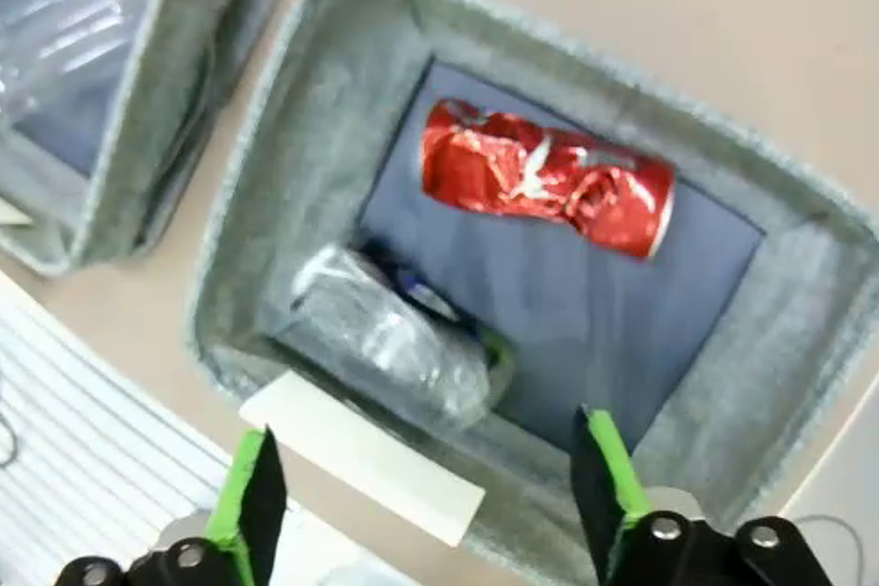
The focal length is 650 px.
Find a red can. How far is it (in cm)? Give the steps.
Position in the image: (548, 181)
Opposite edges: (421, 143), (670, 212)
Size in the image = √((670 − 421)² + (212 − 143)²) = 258 px
Real size ≈ 11.8 cm
Depth = focal length × real size / size in the image = 650 × 11.8 / 258 = 29.7 cm
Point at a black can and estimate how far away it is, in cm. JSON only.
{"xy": [416, 287], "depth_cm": 36.5}
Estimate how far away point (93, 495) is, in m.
0.646
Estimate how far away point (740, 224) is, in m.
0.317
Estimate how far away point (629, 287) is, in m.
0.341
